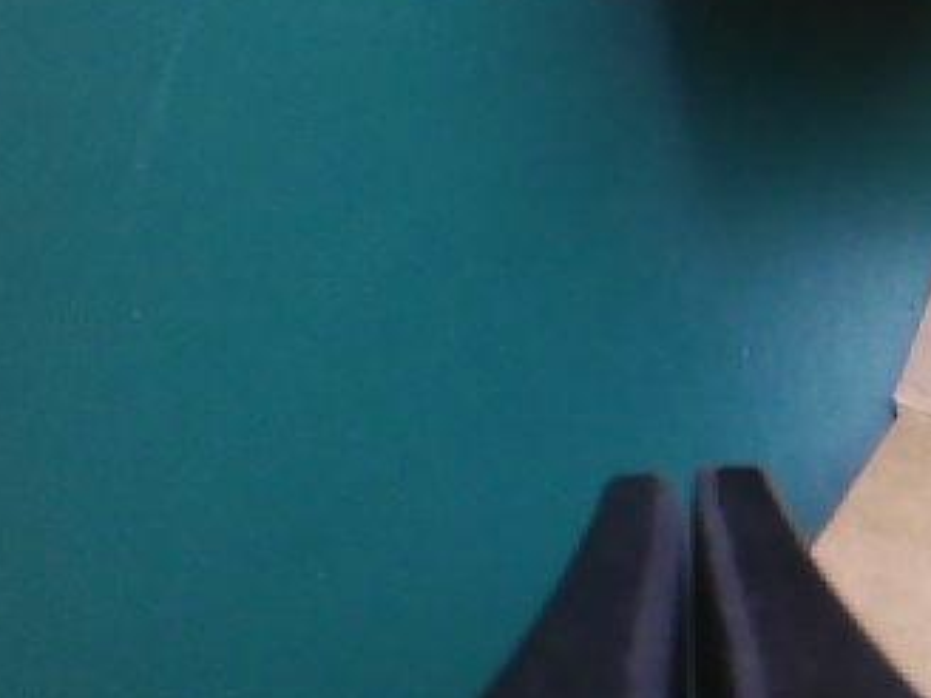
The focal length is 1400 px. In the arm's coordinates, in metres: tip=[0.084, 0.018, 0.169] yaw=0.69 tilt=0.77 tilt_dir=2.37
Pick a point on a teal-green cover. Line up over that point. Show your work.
Teal-green cover: pixel (202, 165)
Spot straight below the gripper: (756, 671)
Gap right in the picture ~ -0.097 m
Gap up in the picture ~ 0.091 m
Picture right, in the arm's axes = (cos(yaw), sin(yaw)) = (cos(0.69), sin(0.69)) = (0.771, 0.637)
Picture up, in the arm's axes = (-sin(yaw), cos(yaw)) = (-0.637, 0.771)
Move = gap right * picture right + gap up * picture up = -0.097 * (0.771, 0.637) + 0.091 * (-0.637, 0.771) = (-0.133, 0.008) m
Target = tip + move = (0.084, 0.018) + (-0.133, 0.008) = (-0.049, 0.026) m
Length of the move = sqrt((-0.133)**2 + 0.008**2) = 0.133 m
Lined up already (within 0.02 m)? 0.133 >= 0.02, so no
